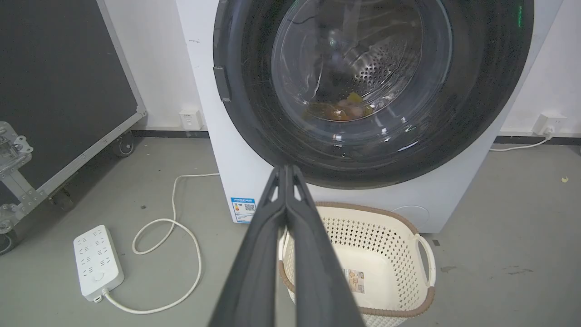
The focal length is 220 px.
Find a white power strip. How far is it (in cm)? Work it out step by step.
Pixel: (100, 270)
Endpoints: (77, 270), (117, 257)
Size in the image = √((117 - 77)² + (270 - 257)²) = 42 px
Real size ≈ 10.8 cm
Distance from the camera = focal length · real size / size in the image = 220 · 10.8 / 42 = 56.6 cm
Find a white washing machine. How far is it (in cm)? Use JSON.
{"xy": [360, 90], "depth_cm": 44.0}
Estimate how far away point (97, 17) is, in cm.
80.9
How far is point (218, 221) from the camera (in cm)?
73.0
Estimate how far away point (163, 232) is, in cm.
70.8
